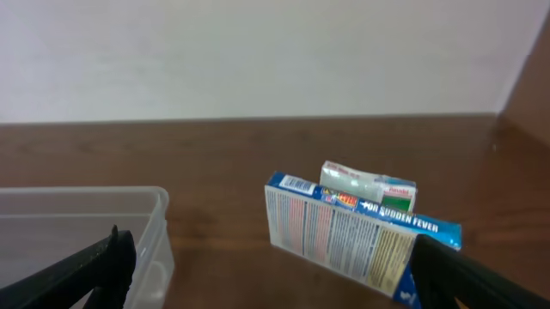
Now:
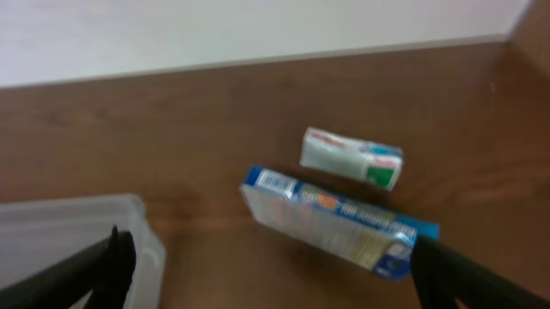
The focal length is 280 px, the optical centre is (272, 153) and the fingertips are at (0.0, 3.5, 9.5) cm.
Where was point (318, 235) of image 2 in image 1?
[336, 251]
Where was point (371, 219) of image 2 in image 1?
[393, 215]
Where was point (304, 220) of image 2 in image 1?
[323, 227]
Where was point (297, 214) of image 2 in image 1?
[317, 218]
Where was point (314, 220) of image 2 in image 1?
[333, 225]
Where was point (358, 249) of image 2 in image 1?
[380, 263]
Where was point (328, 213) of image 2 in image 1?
[349, 212]
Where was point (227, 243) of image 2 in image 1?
[239, 262]
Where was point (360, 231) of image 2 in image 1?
[381, 233]
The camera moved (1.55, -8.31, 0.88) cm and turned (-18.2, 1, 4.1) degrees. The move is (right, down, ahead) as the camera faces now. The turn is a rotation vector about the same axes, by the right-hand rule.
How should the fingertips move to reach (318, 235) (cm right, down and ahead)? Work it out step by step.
Match in image 1: (336, 251)
Lens distortion: small
Without the rotation = (336, 251) rotated by (18.2, -1, -4.1) degrees = (331, 154)
Shift in y = 154 - 235 = -81 px
Pixels from centre = 154 - 153 = 1 px
Depth = (focal length · move down - pixels from centre · move ahead) / shift = (280 · (-8.31) - 1 · 0.88) / (-81) = (-2326.8 - 0.88) / (-81) = -2327.68 / (-81) = 28.7 cm
Right of the camera = (x - centre x) · depth / focal length = (318 - 272) · 28.7 / 280 = 4.7 cm
Down from the camera = (y - centre y) · depth / focal length = (235 - 153) · 28.7 / 280 = 8.4 cm
From the fingertips = (right, down, depth) - fingertips = (4.7, 8.4, 28.7) - (0.0, 3.5, 9.5) = (4.7, 4.9, 19.2) cm
Would the fingertips close on that exact spot? no
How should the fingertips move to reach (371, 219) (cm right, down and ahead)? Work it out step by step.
Match in image 1: (393, 215)
Lens distortion: small
Without the rotation = (393, 215) rotated by (18.2, -1, -4.1) degrees = (386, 116)
Shift in y = 116 - 219 = -103 px
Pixels from centre = 116 - 153 = -37 px
Depth = (focal length · move down - pixels from centre · move ahead) / shift = (280 · (-8.31) - (-37) · 0.88) / (-103) = (-2326.8 - (-32.56)) / (-103) = -2294.24 / (-103) = 22.3 cm
Right of the camera = (x - centre x) · depth / focal length = (371 - 272) · 22.3 / 280 = 7.9 cm
Down from the camera = (y - centre y) · depth / focal length = (219 - 153) · 22.3 / 280 = 5.3 cm
From the fingertips = (right, down, depth) - fingertips = (7.9, 5.3, 22.3) - (0.0, 3.5, 9.5) = (7.9, 1.8, 12.8) cm
Would the fingertips close on that exact spot? no
